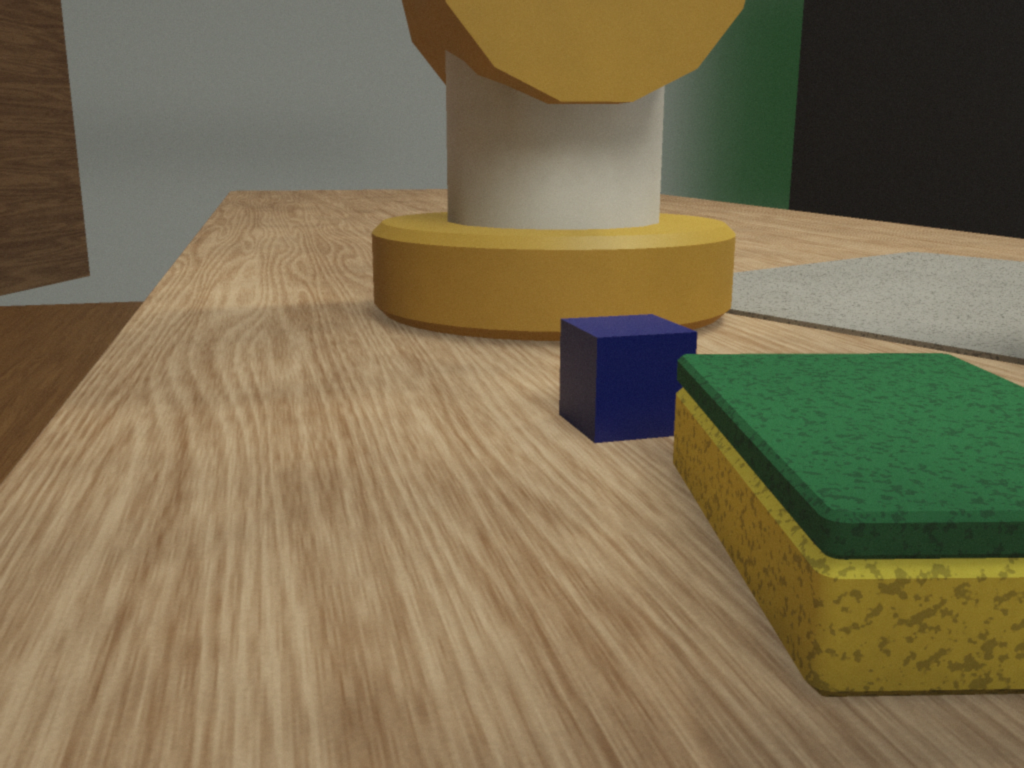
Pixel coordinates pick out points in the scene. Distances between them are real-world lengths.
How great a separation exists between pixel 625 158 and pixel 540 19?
0.060m

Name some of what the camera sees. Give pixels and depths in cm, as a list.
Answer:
- block (621, 375): 21.3 cm

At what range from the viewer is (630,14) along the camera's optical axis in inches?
11.94

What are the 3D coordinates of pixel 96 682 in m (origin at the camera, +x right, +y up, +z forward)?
(-0.052, -0.038, 0.119)

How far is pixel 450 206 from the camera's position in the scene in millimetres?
361

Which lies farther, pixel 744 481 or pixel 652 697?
pixel 744 481

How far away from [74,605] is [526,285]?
196mm

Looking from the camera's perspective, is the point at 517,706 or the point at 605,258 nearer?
the point at 517,706

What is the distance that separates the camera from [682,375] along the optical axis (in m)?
0.186

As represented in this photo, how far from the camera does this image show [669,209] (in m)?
1.017

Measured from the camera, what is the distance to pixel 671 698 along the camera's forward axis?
116mm

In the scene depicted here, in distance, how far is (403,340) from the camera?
1.078ft

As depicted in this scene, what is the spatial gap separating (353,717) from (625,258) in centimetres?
22.1

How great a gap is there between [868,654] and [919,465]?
0.090 feet

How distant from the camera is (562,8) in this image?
0.980 ft

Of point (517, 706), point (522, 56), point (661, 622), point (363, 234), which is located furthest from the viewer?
point (363, 234)

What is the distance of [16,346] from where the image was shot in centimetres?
337.4

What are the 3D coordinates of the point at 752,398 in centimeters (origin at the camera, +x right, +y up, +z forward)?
(4.0, -0.2, 15.8)
